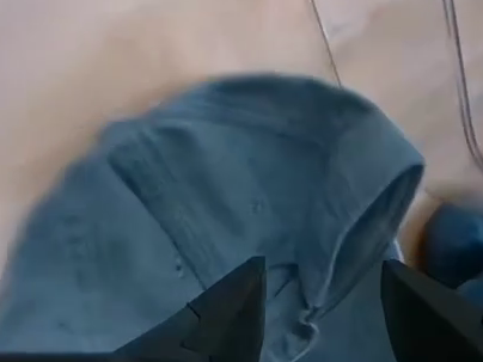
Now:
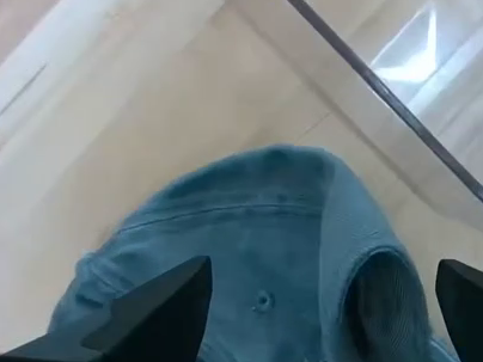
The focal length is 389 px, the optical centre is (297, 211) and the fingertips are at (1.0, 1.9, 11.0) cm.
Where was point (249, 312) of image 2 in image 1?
[245, 208]
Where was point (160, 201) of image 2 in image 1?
[208, 91]
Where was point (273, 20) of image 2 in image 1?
out of view
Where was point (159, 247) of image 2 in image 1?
[196, 132]
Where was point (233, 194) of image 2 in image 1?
[258, 106]
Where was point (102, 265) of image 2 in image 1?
[140, 132]
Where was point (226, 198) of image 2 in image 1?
[251, 108]
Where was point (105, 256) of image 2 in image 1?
[147, 125]
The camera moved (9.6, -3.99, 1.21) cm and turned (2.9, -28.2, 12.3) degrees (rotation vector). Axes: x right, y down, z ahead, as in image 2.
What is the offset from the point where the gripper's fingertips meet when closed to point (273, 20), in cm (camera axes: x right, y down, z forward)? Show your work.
In image 1: out of view, so can't triangulate
Depth: about 16.0 cm
Right of the camera = (x - centre x) * depth / focal length = (273 - 297) * 16.0 / 389 = -1.0 cm
Down from the camera = (y - centre y) * depth / focal length = (20 - 211) * 16.0 / 389 = -7.9 cm
From the fingertips = (right, down, depth) - fingertips = (-1.0, -7.9, 16.0) - (1.0, 1.9, 11.0) = (-2.0, -9.8, 5.0) cm
Between the fingers? no
